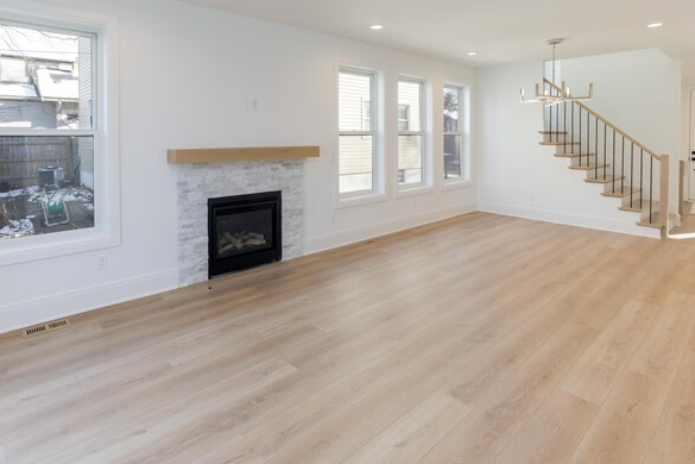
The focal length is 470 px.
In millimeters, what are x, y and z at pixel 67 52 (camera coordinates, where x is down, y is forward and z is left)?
(-1457, 3780, 2284)

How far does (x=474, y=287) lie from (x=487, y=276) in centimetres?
42

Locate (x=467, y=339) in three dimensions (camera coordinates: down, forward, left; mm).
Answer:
(761, 3355, -849)

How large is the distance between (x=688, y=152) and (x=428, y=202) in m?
6.20

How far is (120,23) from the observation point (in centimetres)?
389

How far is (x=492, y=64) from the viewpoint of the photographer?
811cm

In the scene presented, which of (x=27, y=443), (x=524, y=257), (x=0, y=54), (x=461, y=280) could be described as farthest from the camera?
(x=524, y=257)

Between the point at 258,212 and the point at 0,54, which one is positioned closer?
the point at 0,54

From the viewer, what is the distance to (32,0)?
3398 mm

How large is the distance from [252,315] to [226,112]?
2.14m

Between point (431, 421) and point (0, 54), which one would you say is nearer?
point (431, 421)

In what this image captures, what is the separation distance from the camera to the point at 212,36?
4542mm

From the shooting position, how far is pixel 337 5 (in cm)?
448

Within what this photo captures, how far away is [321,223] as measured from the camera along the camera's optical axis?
5.92 meters

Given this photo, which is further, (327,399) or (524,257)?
(524,257)

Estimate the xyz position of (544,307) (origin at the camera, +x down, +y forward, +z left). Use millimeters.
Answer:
(632, 3978, -1653)

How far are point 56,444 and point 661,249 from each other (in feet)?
21.8

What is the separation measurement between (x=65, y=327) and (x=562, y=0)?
5093 mm

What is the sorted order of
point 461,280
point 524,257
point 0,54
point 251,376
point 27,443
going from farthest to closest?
point 524,257, point 461,280, point 0,54, point 251,376, point 27,443

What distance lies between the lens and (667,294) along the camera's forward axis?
431cm

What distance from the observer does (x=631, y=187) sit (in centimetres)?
776

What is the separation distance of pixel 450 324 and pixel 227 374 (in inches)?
67.4

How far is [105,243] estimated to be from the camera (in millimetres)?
3981
